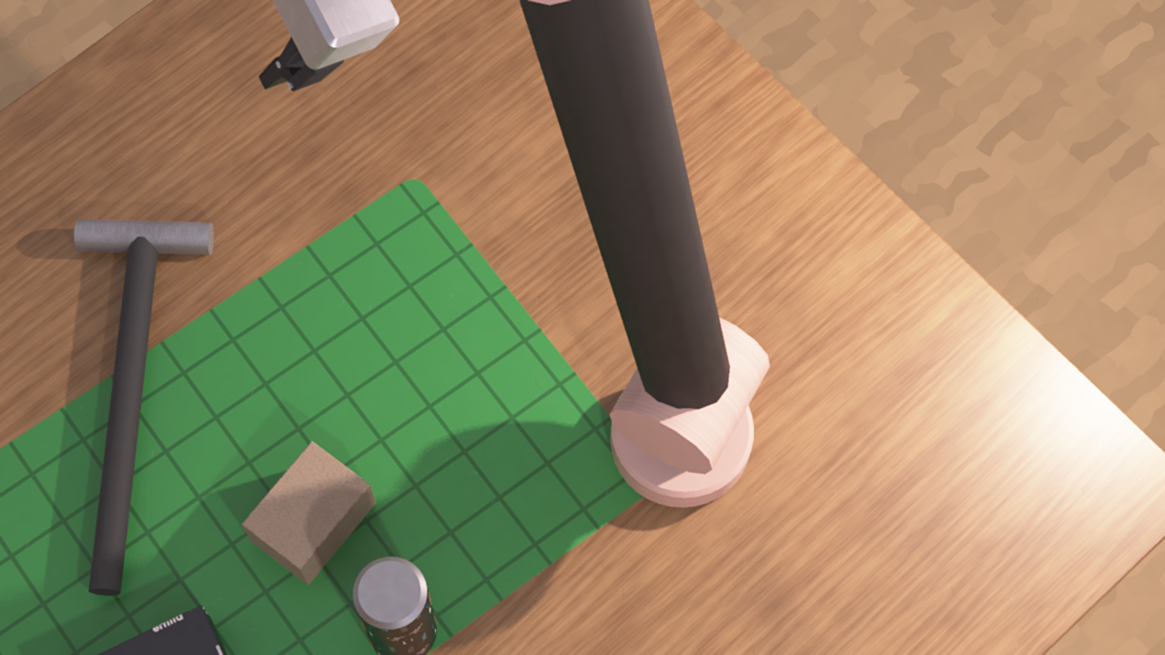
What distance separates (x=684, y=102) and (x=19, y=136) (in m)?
0.570

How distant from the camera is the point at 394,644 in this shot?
4.722ft

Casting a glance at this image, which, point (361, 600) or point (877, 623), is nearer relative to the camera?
point (361, 600)

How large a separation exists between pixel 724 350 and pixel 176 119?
0.567 m

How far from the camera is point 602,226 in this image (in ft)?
3.902

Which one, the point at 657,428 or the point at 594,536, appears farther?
the point at 594,536

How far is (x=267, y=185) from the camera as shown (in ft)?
5.442

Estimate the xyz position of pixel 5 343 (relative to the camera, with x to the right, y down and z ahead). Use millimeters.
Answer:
(-472, 13, 1604)

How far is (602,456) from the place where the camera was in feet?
5.169

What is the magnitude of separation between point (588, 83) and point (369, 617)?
51.0 cm

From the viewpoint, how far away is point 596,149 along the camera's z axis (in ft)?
3.615

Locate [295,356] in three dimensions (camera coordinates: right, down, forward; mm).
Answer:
(-235, 23, 1603)

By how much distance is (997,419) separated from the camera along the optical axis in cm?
159.2

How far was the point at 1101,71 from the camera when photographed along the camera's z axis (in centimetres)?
264.0

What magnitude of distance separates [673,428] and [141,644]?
433 millimetres

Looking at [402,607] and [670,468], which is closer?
[402,607]

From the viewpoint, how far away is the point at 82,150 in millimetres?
1668
